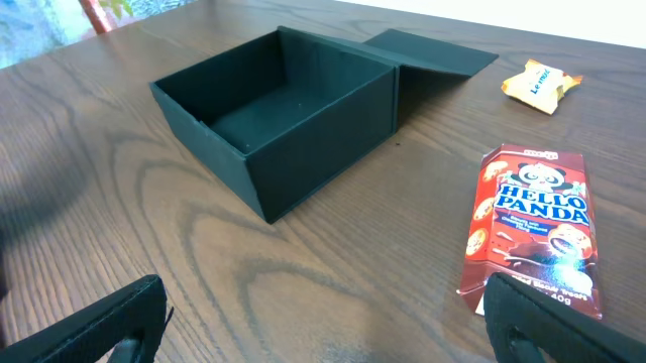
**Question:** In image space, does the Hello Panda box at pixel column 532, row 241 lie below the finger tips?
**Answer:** Nope.

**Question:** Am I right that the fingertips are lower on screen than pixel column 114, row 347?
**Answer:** Nope.

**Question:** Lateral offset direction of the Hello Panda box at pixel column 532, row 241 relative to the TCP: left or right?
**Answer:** Right.

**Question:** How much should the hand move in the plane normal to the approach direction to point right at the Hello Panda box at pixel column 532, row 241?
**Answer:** 135 mm right / 50 mm down.

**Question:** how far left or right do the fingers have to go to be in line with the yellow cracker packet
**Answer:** 246 mm right.

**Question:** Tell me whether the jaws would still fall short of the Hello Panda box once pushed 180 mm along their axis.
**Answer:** Nope.

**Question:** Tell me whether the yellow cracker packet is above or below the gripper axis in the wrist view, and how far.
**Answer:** 16 mm up.

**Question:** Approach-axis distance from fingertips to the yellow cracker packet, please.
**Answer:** 307 mm.

